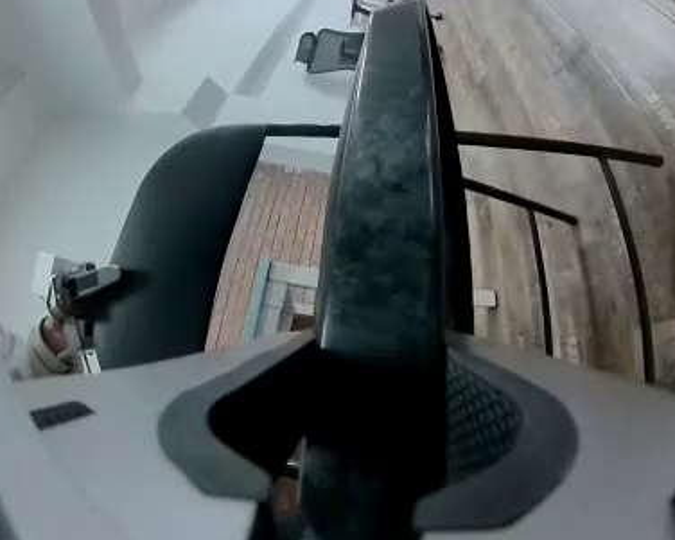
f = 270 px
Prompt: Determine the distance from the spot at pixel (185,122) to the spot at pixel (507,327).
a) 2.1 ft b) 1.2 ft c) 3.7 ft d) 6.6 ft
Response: d) 6.6 ft

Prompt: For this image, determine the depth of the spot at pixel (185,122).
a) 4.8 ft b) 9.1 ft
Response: a) 4.8 ft

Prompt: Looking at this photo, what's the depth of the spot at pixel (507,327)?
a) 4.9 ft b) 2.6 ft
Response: b) 2.6 ft

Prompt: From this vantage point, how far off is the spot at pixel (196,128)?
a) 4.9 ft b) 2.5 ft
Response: a) 4.9 ft

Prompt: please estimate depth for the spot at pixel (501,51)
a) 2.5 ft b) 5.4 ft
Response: a) 2.5 ft

